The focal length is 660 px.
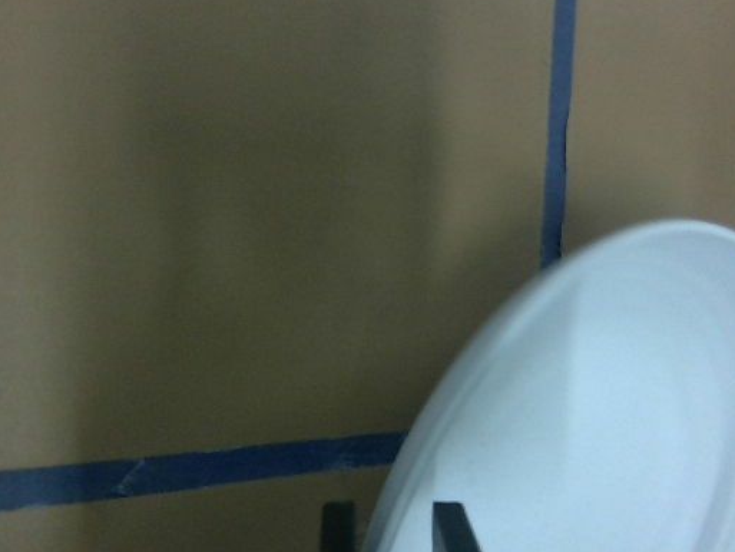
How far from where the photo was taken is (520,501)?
22.2cm

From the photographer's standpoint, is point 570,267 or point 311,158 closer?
point 311,158

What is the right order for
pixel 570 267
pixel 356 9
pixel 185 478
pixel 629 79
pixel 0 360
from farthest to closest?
pixel 629 79 > pixel 570 267 > pixel 356 9 > pixel 185 478 > pixel 0 360

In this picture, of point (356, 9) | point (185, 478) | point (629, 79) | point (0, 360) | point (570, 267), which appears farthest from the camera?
point (629, 79)

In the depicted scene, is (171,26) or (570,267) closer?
(171,26)

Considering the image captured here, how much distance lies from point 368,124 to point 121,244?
0.080 metres

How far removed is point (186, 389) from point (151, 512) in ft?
0.111

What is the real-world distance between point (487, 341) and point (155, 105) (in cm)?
11.9

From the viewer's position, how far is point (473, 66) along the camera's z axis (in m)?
0.217

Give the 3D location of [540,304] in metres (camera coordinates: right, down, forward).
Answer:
(0.056, 0.009, 0.216)

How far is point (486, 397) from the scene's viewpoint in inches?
8.30

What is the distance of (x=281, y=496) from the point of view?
189 millimetres

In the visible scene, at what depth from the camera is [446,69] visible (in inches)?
8.38

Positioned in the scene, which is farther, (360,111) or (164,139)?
(360,111)

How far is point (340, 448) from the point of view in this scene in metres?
0.198

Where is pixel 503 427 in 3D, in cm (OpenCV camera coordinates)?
(4.4, 5.0, 21.6)

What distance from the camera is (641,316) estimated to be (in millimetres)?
238

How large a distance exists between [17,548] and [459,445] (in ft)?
0.411

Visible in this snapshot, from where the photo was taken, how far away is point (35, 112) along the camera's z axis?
158 mm

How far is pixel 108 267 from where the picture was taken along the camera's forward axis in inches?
6.56

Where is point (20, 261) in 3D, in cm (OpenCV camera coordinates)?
(-8.3, -0.3, 15.7)

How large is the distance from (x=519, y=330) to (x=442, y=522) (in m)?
0.084

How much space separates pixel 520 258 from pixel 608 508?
98 mm
